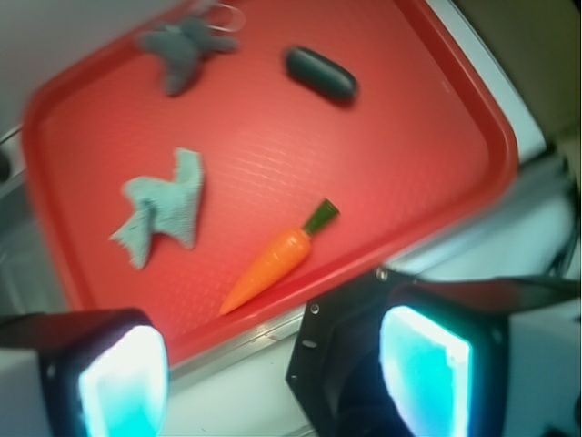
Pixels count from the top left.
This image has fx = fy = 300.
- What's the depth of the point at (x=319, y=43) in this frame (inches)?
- 11.0 in
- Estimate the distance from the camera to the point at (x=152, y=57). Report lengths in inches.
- 11.5 in
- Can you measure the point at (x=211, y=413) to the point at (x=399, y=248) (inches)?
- 8.5 in
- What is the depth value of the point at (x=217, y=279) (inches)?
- 10.4 in
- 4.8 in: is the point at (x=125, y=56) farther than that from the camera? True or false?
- True
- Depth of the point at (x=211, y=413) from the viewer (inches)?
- 10.1 in
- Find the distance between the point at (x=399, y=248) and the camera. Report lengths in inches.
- 9.3 in
